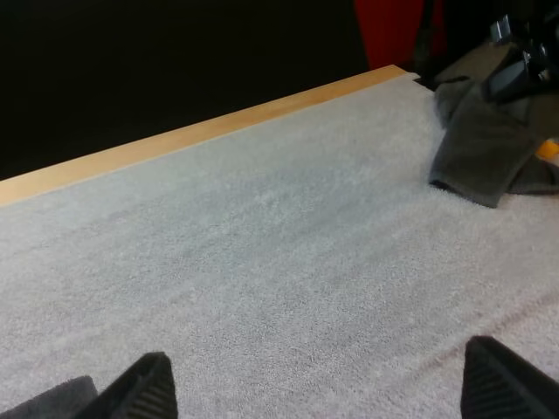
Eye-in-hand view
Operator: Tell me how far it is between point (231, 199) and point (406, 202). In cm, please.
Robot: They're about 18.6 cm apart.
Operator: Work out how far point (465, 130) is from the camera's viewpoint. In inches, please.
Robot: Around 25.1 in.
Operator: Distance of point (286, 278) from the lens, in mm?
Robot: It's about 449 mm away.
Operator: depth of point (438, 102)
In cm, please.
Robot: It's 70.7 cm away.
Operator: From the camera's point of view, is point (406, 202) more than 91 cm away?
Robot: no
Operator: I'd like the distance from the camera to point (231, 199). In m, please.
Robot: I'd say 0.511 m.
